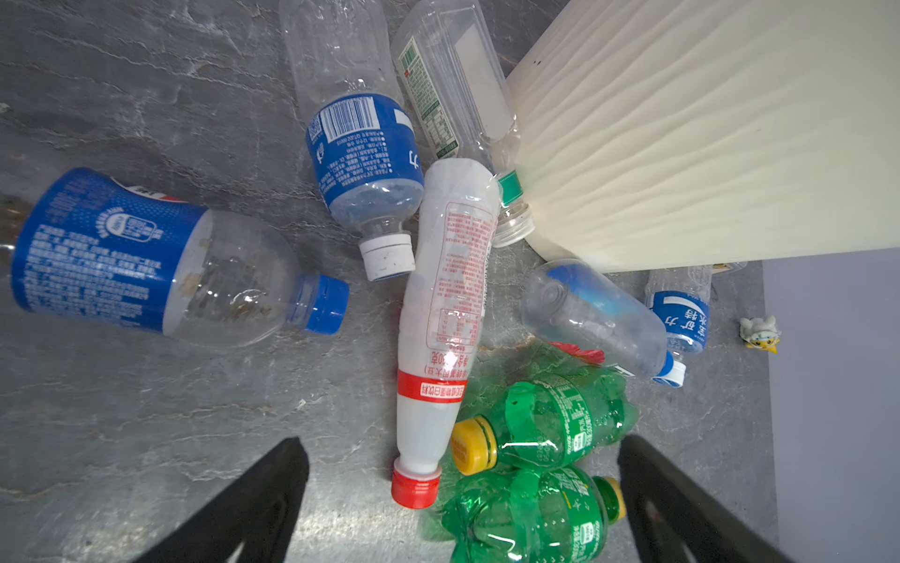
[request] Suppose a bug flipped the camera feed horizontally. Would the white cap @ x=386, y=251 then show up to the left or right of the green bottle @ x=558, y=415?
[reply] right
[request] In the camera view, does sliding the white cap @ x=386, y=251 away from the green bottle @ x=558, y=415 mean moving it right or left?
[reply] left
